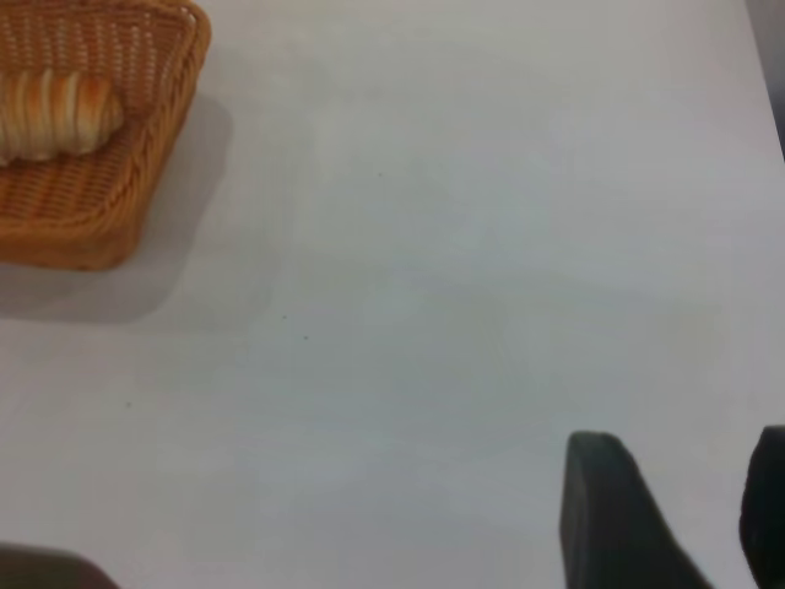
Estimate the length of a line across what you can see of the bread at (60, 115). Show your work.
True size ≈ 5.1 cm
Opposite edges: (58, 74), (62, 153)
Apparent size = √((62 − 58)² + (153 − 74)²) = 79 px
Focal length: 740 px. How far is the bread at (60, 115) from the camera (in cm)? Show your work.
Depth = focal length × true size ÷ apparent size = 740 × 5.1 ÷ 79 = 47.8 cm
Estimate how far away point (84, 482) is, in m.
0.414
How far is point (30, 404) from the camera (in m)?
0.435
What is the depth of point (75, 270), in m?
0.477
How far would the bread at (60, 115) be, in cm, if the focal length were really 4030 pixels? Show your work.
Depth = focal length × true size ÷ apparent size = 4030 × 5.1 ÷ 79 = 260.2 cm
